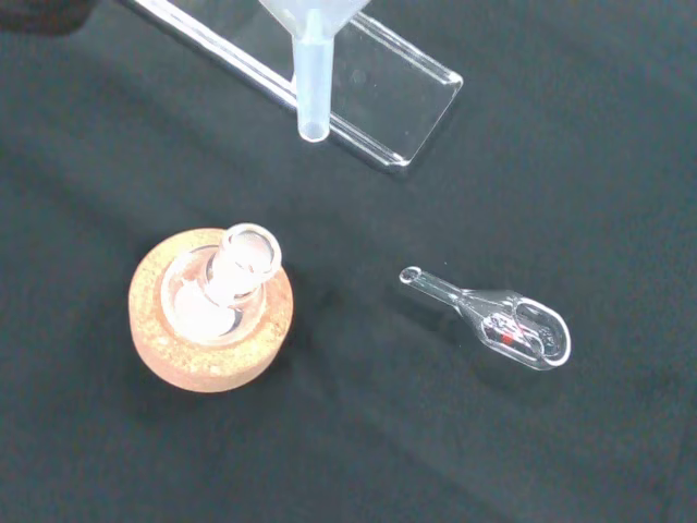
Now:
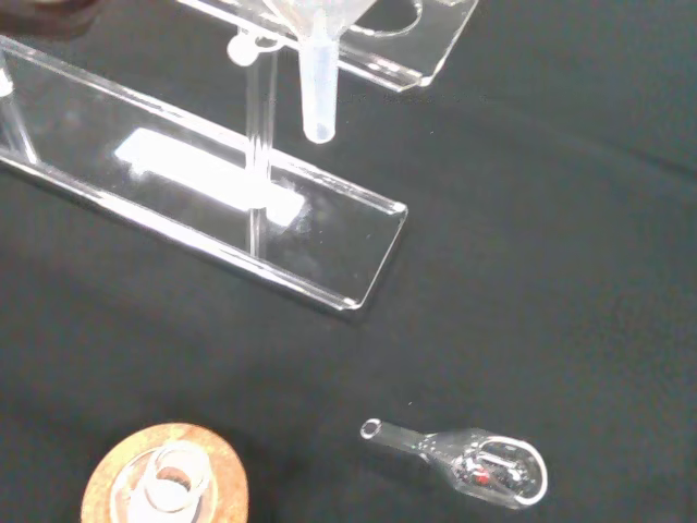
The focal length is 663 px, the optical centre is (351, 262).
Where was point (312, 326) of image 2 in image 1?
[358, 173]
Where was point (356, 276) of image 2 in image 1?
[407, 133]
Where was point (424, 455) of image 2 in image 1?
[457, 308]
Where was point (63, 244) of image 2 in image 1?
[113, 44]
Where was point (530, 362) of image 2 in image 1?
[563, 245]
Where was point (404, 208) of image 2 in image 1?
[459, 80]
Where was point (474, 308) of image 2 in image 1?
[515, 187]
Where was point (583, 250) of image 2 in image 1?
[624, 153]
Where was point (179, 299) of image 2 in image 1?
[228, 121]
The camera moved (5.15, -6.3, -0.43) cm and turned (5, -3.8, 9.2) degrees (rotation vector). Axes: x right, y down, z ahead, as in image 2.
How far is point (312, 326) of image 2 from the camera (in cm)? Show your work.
In image 1: (358, 173)
Lens distortion: small
With the camera's turn undone = (358, 173) rotated by (-5, 3.8, -9.2) degrees = (392, 228)
Shift in y = 228 − 326 = -98 px
Pixels from centre = 228 − 262 = -34 px
Depth = (focal length × move down − pixels from centre × move ahead) ÷ shift = (663 × (-6.3) − (-34) × (-0.43)) ÷ (-98) = (-4176.9 − 14.62) ÷ (-98) = -4191.52 ÷ (-98) = 42.8 cm
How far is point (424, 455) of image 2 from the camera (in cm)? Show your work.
In image 1: (457, 308)
Lens distortion: small
With the camera's turn undone = (457, 308) rotated by (-5, 3.8, -9.2) degrees = (515, 346)
Shift in y = 346 − 455 = -109 px
Pixels from centre = 346 − 262 = 84 px
Depth = (focal length × move down − pixels from centre × move ahead) ÷ shift = (663 × (-6.3) − 84 × (-0.43)) ÷ (-109) = (-4176.9 − (-36.12)) ÷ (-109) = -4140.78 ÷ (-109) = 38.0 cm
